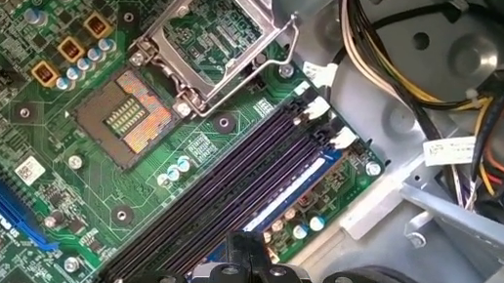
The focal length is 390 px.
* **the open processor socket - width:** 4.0 centimetres
* **depth of the open processor socket:** 20.5 centimetres
